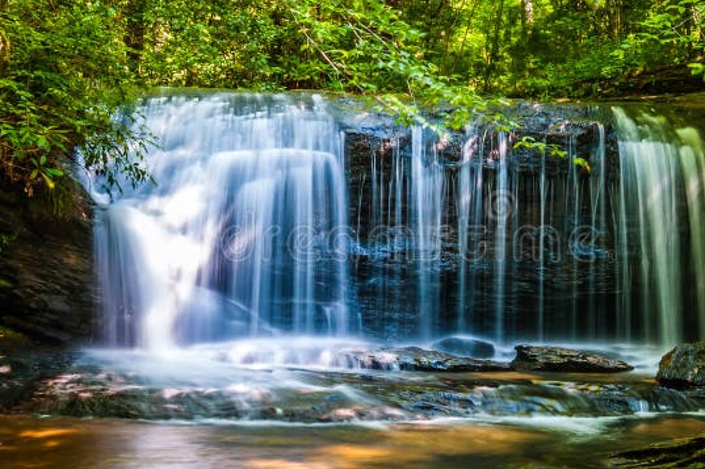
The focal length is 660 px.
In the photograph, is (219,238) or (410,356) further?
(219,238)

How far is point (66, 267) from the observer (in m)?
8.22

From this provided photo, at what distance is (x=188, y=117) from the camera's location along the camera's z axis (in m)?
10.4

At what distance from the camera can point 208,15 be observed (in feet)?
18.0

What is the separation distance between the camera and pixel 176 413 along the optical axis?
559 centimetres

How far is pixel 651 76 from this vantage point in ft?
40.3

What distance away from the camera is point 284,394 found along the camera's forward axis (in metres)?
5.95

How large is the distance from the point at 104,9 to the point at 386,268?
5560 mm

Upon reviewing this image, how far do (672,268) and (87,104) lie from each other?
8.19 metres

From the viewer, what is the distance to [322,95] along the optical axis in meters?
10.8

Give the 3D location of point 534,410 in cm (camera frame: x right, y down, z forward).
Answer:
(164, 159, 588)

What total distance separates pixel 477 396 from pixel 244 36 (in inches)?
150

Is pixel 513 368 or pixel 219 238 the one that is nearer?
pixel 513 368

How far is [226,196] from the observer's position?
9.84 metres

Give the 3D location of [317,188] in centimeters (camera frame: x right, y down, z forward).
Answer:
(-51, -68, 990)

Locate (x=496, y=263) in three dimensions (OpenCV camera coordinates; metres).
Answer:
(2.22, 0.44, 10.05)

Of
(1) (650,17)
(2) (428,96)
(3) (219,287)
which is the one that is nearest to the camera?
(2) (428,96)

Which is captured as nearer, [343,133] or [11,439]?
[11,439]

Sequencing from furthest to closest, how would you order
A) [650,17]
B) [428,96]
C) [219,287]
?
[219,287] > [650,17] > [428,96]

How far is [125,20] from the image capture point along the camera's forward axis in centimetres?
642

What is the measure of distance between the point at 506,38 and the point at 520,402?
12818 millimetres

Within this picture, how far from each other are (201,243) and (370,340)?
2773 millimetres

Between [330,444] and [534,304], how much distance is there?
6.20 m
